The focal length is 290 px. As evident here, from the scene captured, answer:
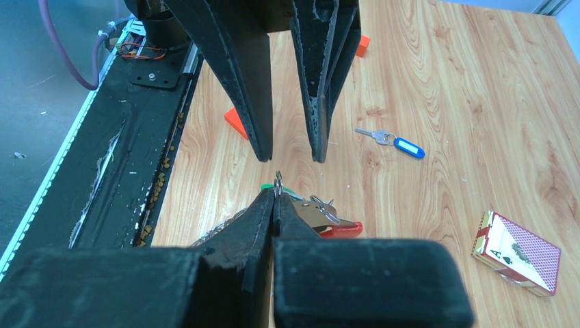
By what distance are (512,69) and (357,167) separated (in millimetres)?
395

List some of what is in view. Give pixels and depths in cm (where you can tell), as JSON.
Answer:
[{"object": "keyring", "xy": [344, 228]}, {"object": "table", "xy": [444, 82], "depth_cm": 51.3}]

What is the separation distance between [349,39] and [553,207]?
457mm

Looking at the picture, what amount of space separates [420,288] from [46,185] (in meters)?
0.45

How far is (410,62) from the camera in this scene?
0.53 meters

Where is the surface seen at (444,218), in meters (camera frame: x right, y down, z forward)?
(0.214, 0.076, 0.395)

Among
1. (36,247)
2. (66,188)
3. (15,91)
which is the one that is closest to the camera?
(36,247)

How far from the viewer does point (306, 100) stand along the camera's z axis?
0.14m

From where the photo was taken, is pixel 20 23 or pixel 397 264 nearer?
pixel 397 264

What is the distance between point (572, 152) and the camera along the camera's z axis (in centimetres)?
47.0

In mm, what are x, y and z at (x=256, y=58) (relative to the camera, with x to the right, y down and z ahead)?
(-16, -55, 154)

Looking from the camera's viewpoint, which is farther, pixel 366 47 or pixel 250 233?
pixel 366 47

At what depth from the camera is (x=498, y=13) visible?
624 mm

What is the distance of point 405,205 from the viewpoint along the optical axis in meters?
0.40

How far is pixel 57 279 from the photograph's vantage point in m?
0.03

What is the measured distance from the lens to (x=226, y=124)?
1.403 feet

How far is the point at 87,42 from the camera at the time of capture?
465 millimetres

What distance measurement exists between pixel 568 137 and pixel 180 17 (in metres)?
0.63
